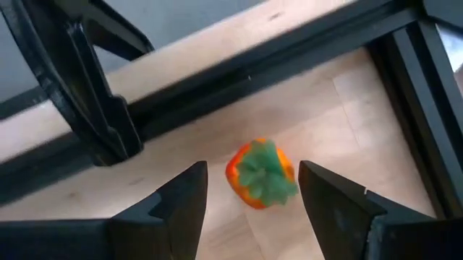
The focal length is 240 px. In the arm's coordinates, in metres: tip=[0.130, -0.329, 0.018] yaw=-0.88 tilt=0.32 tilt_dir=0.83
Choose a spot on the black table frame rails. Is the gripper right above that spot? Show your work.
Black table frame rails: pixel (239, 79)
Where the gripper would land: (256, 164)
Gap right in the picture ≈ -0.010 m
Gap up in the picture ≈ 0.045 m
Picture right, in the arm's axes = (cos(yaw), sin(yaw)) = (cos(-0.88), sin(-0.88)) = (0.637, -0.771)
Picture up, in the arm's axes = (-sin(yaw), cos(yaw)) = (0.771, 0.637)
Move = gap right × picture right + gap up × picture up = -0.010 × (0.637, -0.771) + 0.045 × (0.771, 0.637) = (0.028, 0.036) m
Target = tip + move = (0.130, -0.329) + (0.028, 0.036) = (0.158, -0.293) m
Distance to move = √(0.028² + 0.036²) = 0.046 m
Lined up (within 0.02 m)? 0.046 ≥ 0.02, so no
